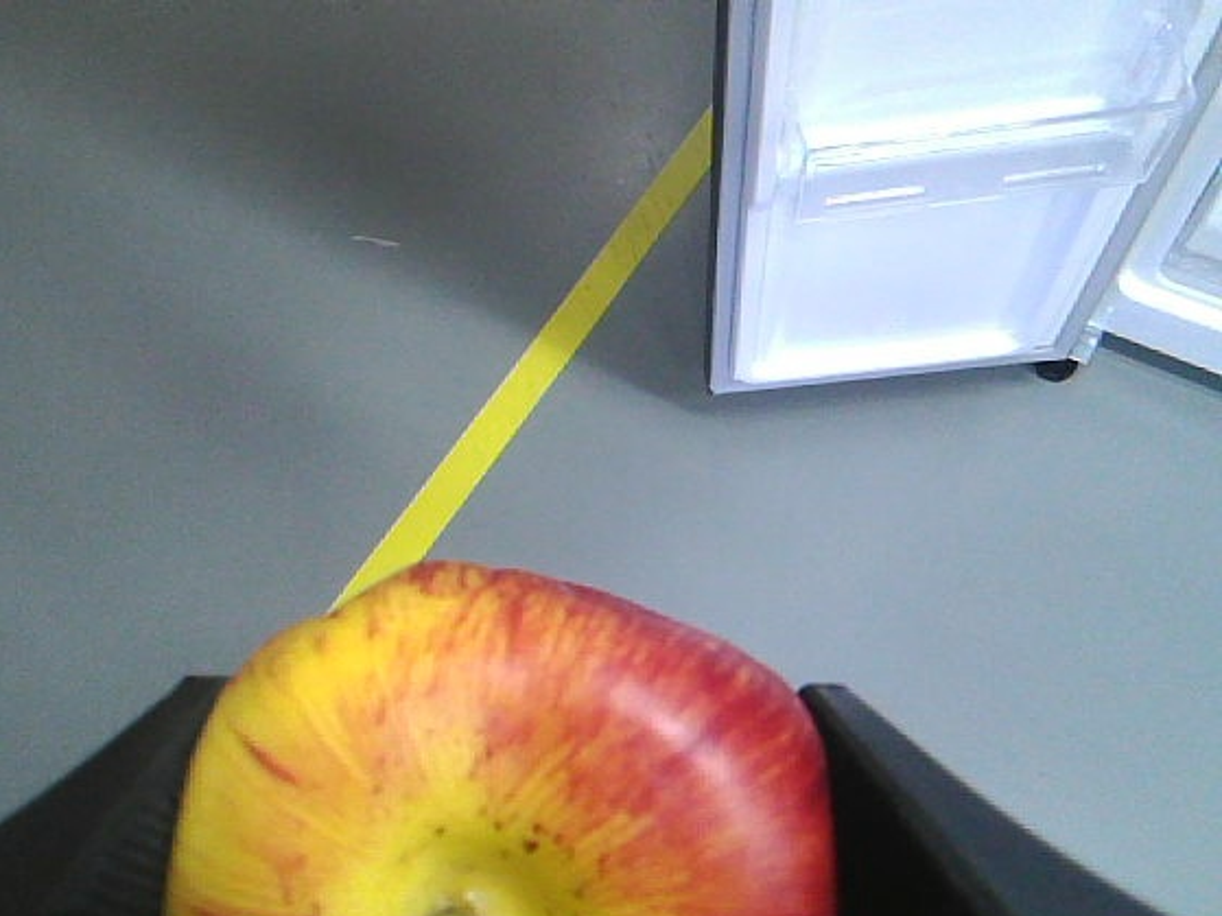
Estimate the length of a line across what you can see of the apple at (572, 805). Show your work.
Actual span ≈ 6.0 cm
Opposite edges: (184, 805), (829, 805)
Apparent span = 829 − 184 = 645 px
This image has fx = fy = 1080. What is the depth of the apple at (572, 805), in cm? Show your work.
Depth = focal length × actual span / apparent span = 1080 × 6.0 / 645 = 10.0 cm
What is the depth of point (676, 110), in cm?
151.2
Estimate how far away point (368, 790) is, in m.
0.097
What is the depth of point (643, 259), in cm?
139.5
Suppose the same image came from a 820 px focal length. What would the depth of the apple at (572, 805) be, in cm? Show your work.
Depth = focal length × actual span / apparent span = 820 × 6.0 / 645 = 7.6 cm
